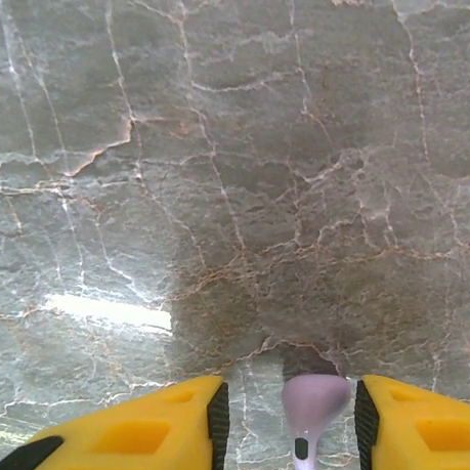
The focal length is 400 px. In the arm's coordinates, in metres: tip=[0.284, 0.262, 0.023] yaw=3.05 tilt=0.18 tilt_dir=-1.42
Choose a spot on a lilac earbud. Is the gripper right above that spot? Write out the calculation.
Lilac earbud: at (314, 398)
Where the gripper would land: (293, 382)
Gap right in the image ≈ 0.005 m
Gap up in the image ≈ -0.003 m
Image right, in the arm's axes = (cos(yaw), sin(yaw)) = (cos(3.05), sin(3.05)) = (-0.996, 0.091)
Image up, in the arm's axes = (-sin(yaw), cos(yaw)) = (-0.091, -0.996)
Move = gap right · image right + gap up · image up = 0.005 · (-0.996, 0.091) + (-0.003) · (-0.091, -0.996) = (-0.005, 0.003) m
Target = tip + move = (0.284, 0.262) + (-0.005, 0.003) = (0.279, 0.265) m
Length of the move = √((-0.005)² + 0.003²) = 0.006 m
Lined up (within 0.02 m)? 0.006 < 0.02, so yes
